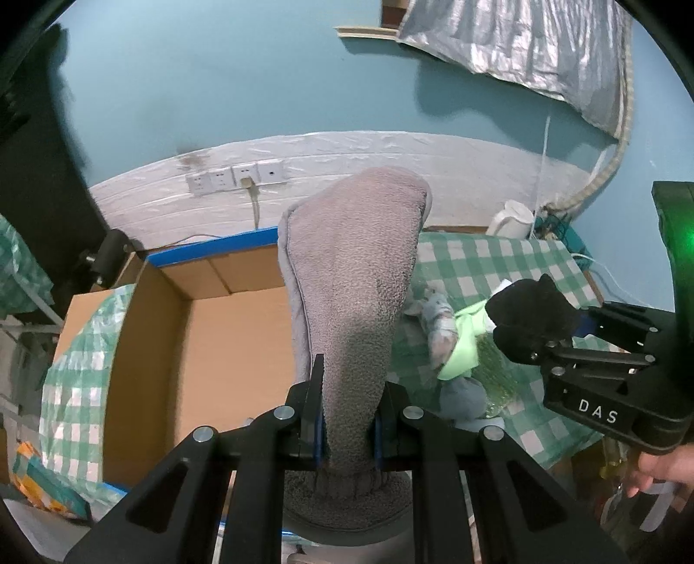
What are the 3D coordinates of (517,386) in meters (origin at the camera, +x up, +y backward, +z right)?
(-0.135, -0.307, 0.248)

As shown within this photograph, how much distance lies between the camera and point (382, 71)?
1.684ft

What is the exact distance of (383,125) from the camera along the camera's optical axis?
2.137ft

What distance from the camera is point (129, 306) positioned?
9.87 inches

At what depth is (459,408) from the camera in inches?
10.54

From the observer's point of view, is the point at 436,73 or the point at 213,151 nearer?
the point at 436,73

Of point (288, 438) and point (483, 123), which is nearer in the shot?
point (288, 438)

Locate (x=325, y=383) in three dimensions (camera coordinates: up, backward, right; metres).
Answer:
(-0.032, -0.089, -0.007)

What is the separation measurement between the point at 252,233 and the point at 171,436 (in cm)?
28.6

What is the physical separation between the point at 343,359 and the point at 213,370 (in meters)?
0.298

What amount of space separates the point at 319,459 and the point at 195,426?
0.983 ft

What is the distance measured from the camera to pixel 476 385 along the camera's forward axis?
284 millimetres

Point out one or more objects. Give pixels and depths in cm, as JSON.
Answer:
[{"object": "open cardboard box", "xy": [204, 347], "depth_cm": 33.5}, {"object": "checked tablecloth", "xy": [490, 269], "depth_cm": 42.8}]

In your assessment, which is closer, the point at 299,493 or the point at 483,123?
the point at 299,493

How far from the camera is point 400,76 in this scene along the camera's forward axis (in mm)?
523

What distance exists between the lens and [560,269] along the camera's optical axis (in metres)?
0.426

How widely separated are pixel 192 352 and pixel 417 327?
0.325 meters

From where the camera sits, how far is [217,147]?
0.648 m
